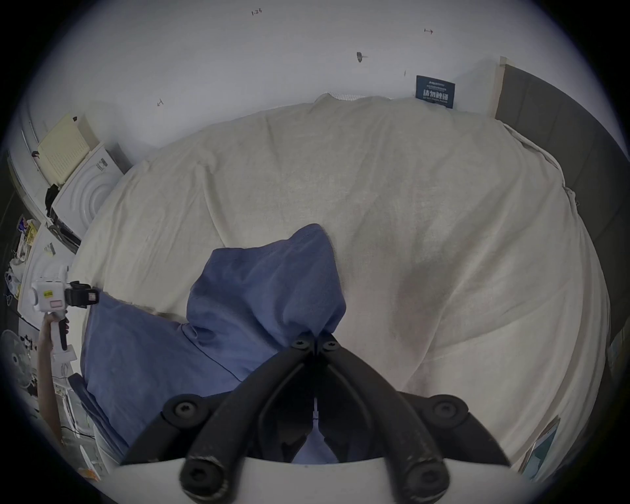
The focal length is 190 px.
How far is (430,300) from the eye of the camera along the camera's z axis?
5.62 inches

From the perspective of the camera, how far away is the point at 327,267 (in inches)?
6.61

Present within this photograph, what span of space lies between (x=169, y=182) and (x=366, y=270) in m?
0.51

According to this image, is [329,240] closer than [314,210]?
Yes

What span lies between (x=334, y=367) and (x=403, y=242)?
0.15 meters

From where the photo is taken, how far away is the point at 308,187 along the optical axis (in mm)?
246

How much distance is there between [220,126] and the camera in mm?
560

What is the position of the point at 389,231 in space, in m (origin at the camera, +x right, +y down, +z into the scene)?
(0.079, -0.022, 0.187)

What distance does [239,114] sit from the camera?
0.65m

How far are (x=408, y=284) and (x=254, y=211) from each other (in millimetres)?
205

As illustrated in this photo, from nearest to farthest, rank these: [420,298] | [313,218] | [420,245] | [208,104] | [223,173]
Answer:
[420,298] < [420,245] < [313,218] < [223,173] < [208,104]

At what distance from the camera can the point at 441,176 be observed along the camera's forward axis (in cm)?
22.1

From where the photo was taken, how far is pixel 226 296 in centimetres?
16.7

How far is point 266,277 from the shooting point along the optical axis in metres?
0.17

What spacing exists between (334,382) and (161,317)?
9.44 inches

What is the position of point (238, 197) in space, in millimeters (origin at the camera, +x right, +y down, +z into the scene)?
(-118, -84, 263)

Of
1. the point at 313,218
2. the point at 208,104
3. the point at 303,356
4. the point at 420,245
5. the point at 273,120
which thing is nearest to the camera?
the point at 303,356

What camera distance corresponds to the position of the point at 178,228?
25.8 centimetres

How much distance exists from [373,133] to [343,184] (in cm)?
18.8

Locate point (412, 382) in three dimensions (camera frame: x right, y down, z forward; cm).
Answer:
(8.1, 10.9, 11.7)

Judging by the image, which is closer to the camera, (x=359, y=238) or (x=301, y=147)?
(x=359, y=238)

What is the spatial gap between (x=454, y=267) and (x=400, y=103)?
607mm

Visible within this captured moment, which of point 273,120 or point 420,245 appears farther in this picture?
point 273,120
